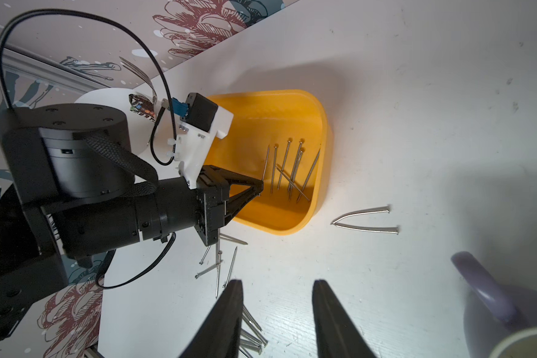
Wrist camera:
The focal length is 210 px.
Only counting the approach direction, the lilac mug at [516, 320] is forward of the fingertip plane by 1.1 centimeters.
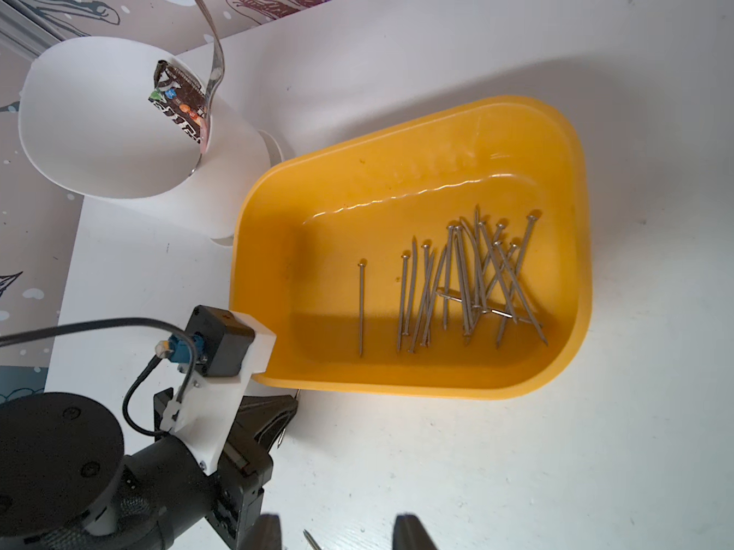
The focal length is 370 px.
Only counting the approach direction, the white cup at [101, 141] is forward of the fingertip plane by 27.3 centimeters.
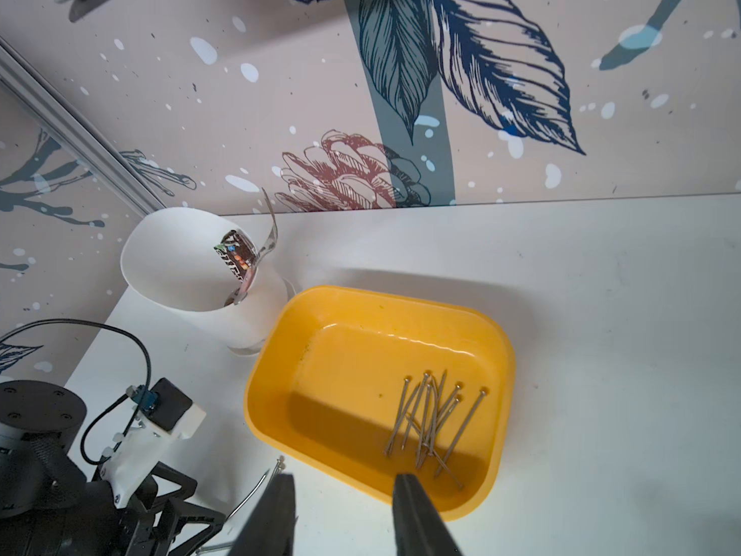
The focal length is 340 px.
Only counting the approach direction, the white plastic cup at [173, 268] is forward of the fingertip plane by 30.5 centimeters.
